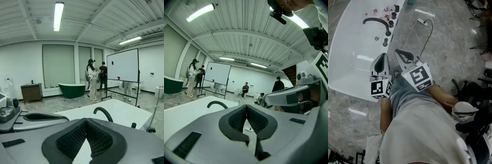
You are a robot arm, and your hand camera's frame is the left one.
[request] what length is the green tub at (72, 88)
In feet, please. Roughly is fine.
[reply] 4 feet
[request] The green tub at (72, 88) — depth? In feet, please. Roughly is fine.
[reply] 11 feet
